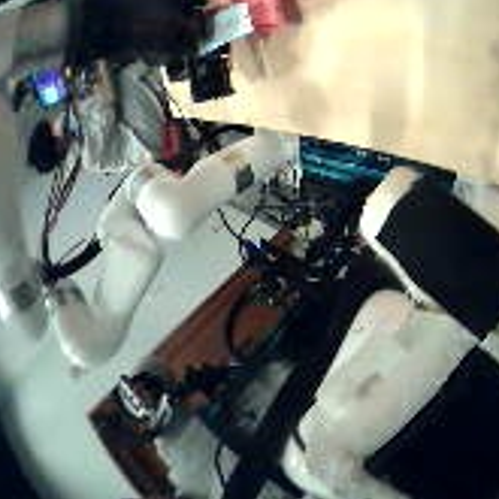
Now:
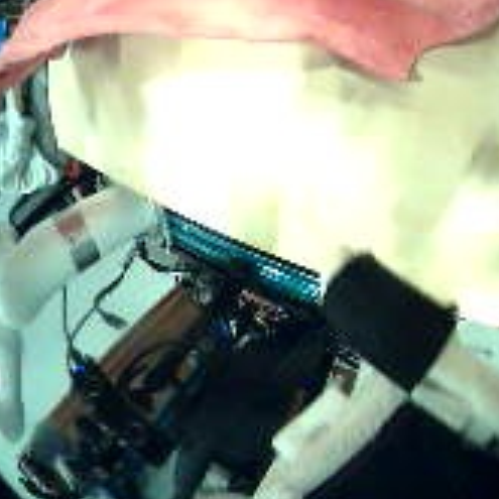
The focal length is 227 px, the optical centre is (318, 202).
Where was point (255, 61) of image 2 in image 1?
[395, 35]
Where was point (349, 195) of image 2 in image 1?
[453, 107]
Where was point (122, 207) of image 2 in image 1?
[268, 144]
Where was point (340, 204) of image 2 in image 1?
[448, 114]
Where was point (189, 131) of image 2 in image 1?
[345, 78]
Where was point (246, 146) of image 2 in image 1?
[389, 84]
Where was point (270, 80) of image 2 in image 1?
[405, 45]
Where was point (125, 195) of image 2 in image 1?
[269, 136]
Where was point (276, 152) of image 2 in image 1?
[409, 86]
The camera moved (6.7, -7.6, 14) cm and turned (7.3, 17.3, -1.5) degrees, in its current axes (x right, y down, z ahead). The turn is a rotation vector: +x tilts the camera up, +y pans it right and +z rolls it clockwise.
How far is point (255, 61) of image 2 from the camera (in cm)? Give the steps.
In image 1: (395, 35)
Lens distortion: too large to triangulate
Depth by eye ≈ 14.4 cm
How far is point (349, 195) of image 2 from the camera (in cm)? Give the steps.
In image 1: (453, 107)
Lens distortion: too large to triangulate
Depth by eye ≈ 16.4 cm
